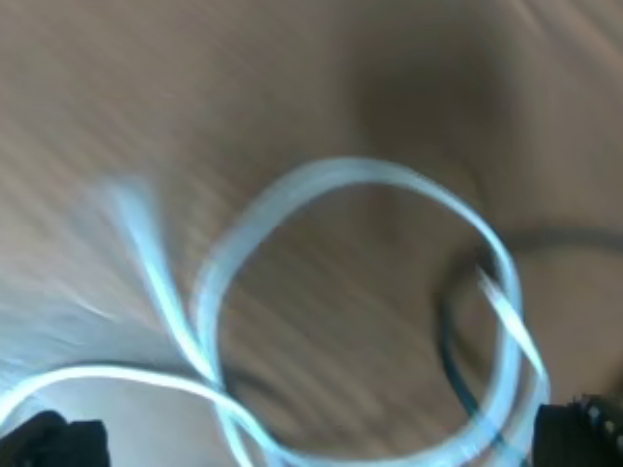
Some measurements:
[request] From where this photo was taken, how far away is the point at column 129, row 279, in cm? Leave out the unit.
[reply] 23.0
[request] What's the depth of the point at column 266, row 135 in this frame, in cm? Leave out the unit.
[reply] 24.3
[request] Give the range difference of the point at column 543, row 52 relative to the point at column 121, row 210. (Unit: cm) Leave out the unit.
[reply] 3.8
